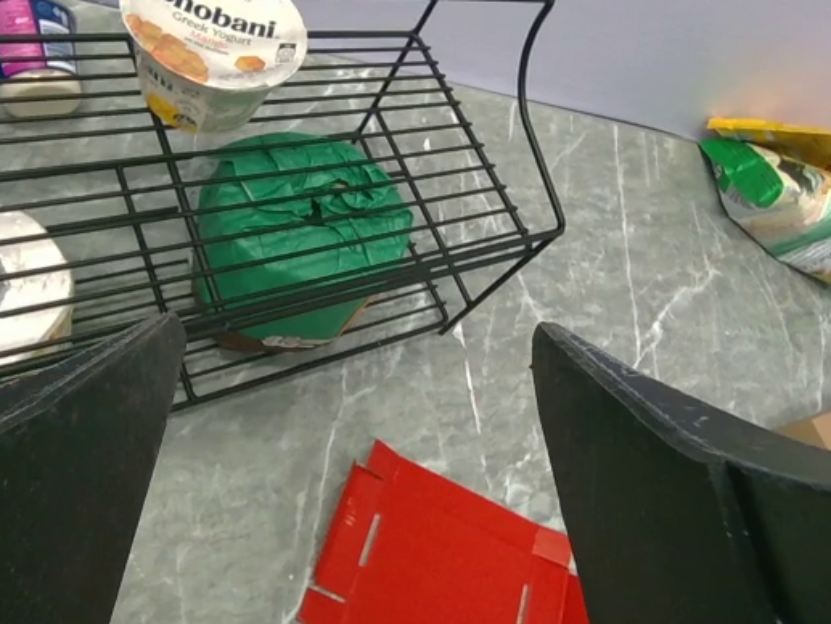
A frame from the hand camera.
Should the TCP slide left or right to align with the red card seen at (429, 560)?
I'm going with right.

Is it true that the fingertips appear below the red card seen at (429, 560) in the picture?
No.

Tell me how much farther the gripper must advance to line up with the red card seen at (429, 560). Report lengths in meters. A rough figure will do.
About 0.03 meters, forward only.

